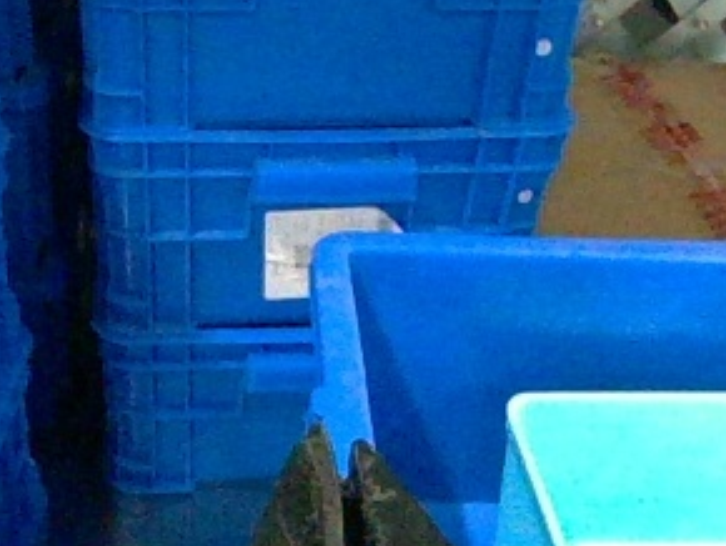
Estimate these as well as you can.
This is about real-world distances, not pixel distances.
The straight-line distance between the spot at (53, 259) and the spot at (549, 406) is 38.6cm.
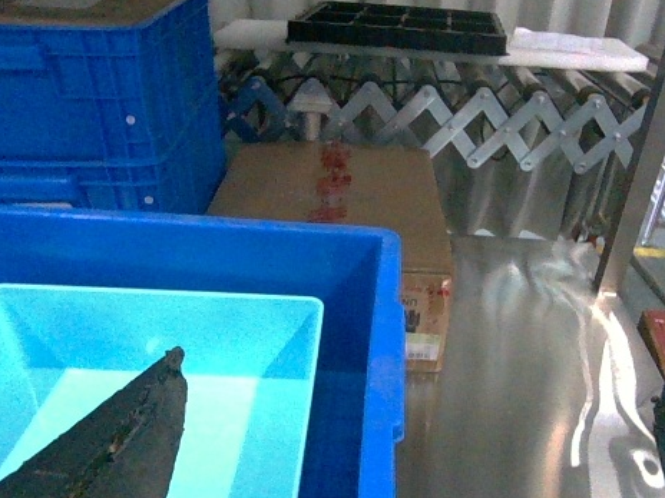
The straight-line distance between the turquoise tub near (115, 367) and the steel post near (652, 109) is 84.5cm.
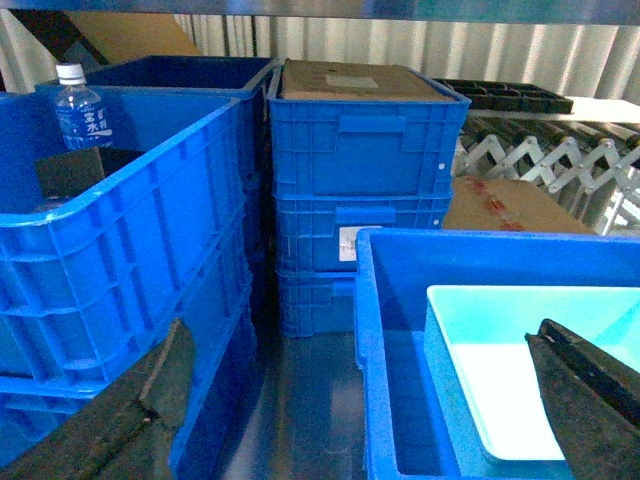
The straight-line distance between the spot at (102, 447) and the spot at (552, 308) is 59.8cm.
